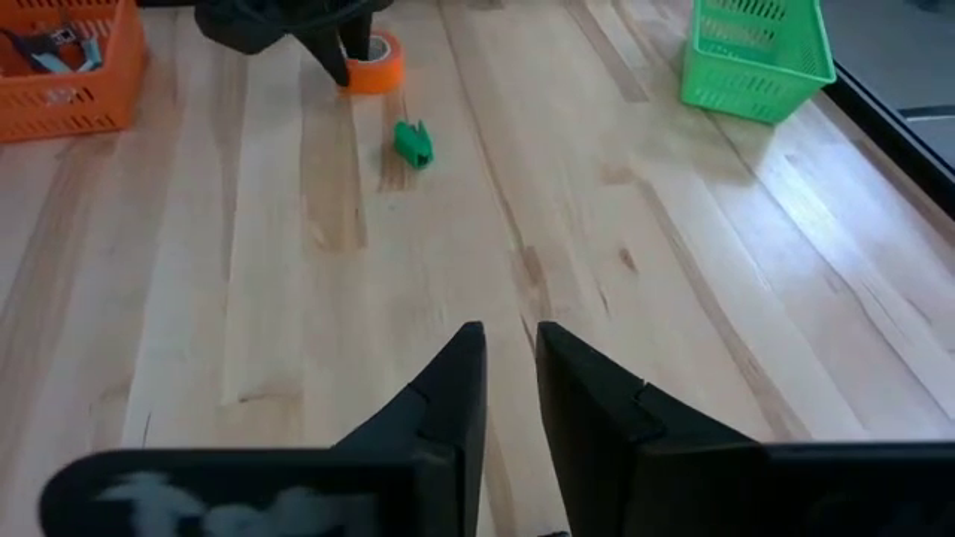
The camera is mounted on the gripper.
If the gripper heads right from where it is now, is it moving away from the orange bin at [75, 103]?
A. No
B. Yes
B
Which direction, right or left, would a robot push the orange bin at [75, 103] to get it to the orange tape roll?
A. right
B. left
A
